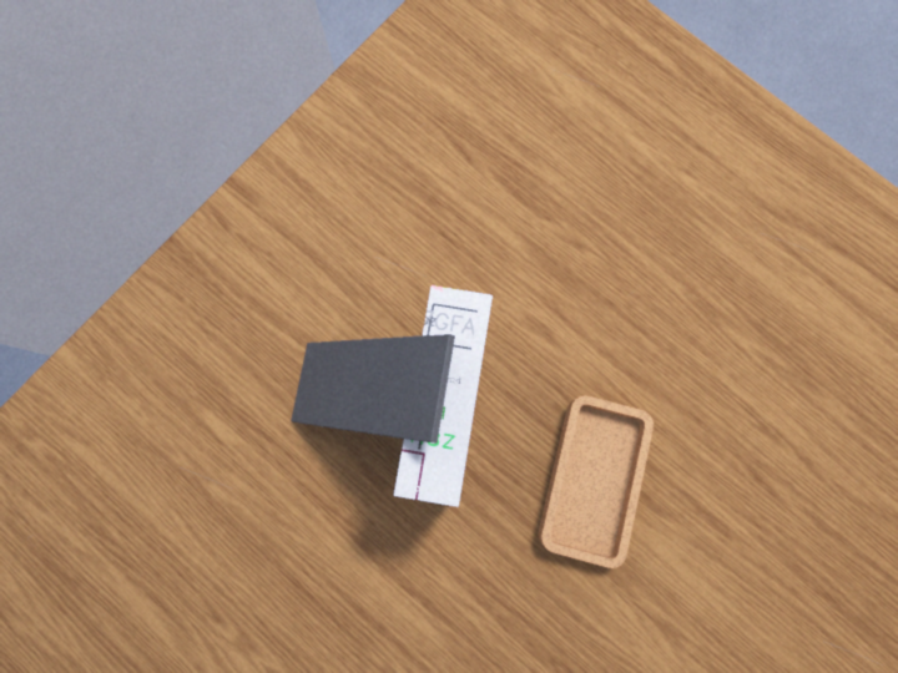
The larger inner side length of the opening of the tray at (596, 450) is 3.5 inches.
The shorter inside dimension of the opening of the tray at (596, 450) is 1.7 inches.
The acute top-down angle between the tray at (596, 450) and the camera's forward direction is 14 degrees.
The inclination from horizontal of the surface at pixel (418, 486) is 0 degrees.
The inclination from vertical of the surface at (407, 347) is 39 degrees.
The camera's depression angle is 80 degrees.
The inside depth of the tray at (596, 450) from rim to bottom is 0.5 inches.
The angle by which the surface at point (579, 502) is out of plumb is 90 degrees.
